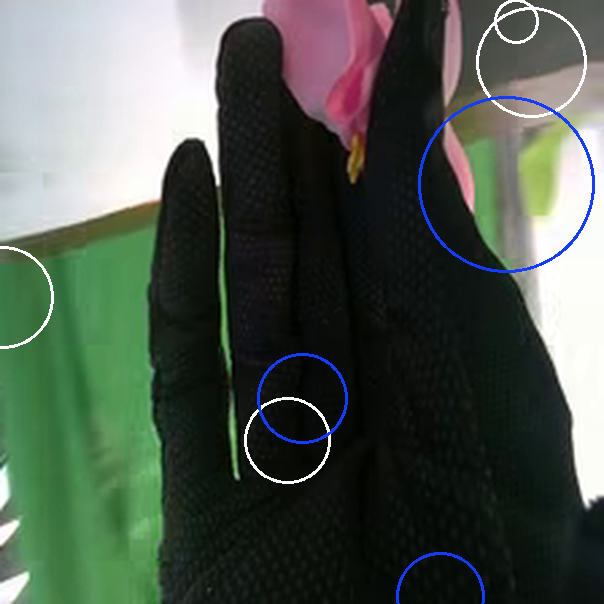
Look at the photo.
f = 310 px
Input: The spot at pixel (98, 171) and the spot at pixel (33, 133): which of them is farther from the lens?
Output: the spot at pixel (98, 171)
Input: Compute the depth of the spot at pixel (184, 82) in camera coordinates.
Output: about 0.176 metres
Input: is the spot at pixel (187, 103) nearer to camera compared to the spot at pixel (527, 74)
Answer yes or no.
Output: yes
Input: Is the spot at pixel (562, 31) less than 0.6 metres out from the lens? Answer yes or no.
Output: yes
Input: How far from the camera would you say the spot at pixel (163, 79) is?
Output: about 0.169 metres
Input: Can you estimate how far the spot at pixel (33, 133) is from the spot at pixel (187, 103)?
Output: about 0.087 metres
